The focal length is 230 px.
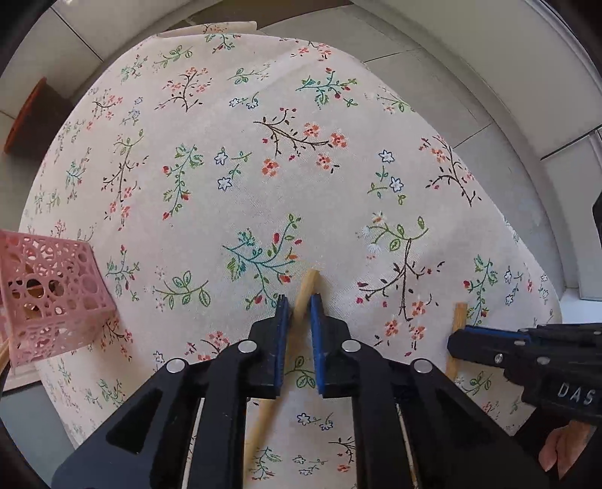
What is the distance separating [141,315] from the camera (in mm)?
129

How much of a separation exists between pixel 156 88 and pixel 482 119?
68.7cm

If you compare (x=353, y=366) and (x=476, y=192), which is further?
(x=476, y=192)

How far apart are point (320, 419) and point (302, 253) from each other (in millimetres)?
108

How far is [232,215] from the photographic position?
13.2 cm

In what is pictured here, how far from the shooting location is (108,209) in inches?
5.46

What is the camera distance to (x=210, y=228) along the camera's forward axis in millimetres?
132

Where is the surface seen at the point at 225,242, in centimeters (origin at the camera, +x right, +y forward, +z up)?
(-4.4, 13.1, 0.2)

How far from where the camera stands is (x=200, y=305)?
0.128 metres

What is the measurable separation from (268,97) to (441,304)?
7.04 inches

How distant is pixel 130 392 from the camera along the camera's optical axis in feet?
0.408

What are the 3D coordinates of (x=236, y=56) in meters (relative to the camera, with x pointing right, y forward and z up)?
(-0.057, 0.146, 0.165)

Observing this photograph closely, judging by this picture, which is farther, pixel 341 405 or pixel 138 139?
pixel 138 139

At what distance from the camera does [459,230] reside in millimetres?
125

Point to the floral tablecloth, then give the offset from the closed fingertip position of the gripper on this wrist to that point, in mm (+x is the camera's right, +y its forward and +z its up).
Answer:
[263,169], offset (-22, 3, 81)

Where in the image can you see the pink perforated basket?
[53, 293]

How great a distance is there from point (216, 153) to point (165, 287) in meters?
0.093

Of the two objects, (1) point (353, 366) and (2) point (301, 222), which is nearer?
(1) point (353, 366)

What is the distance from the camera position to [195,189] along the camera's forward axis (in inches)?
5.30
